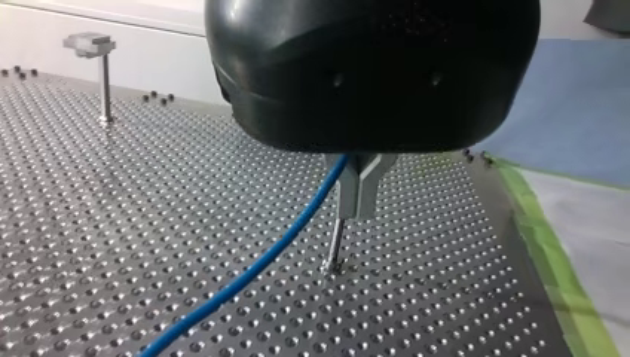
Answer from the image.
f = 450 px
> Of the two, pixel (x=492, y=316) and pixel (x=508, y=194), which one is farther back? Format: JSON
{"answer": "pixel (x=508, y=194)"}
> Of the two, pixel (x=158, y=258) and pixel (x=43, y=54), which one is farther back? Format: JSON
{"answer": "pixel (x=43, y=54)"}
> Of the two, pixel (x=192, y=54) and pixel (x=373, y=286), which one is farther back? Format: JSON
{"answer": "pixel (x=192, y=54)"}
> What is the depth value of pixel (x=144, y=243), in mm? Format: JSON
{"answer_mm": 393}
